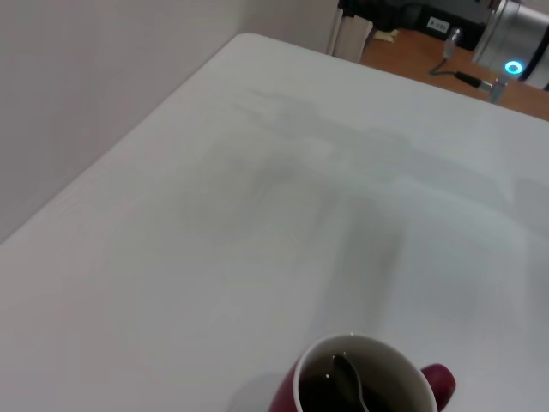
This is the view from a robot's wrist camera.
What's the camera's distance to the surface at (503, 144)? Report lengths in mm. 664
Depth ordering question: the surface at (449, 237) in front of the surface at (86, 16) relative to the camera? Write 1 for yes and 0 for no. 0
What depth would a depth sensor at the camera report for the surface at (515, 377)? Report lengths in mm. 408
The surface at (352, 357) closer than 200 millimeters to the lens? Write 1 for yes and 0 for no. 0
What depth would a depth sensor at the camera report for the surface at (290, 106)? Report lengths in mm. 657
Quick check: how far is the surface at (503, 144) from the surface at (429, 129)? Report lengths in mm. 95
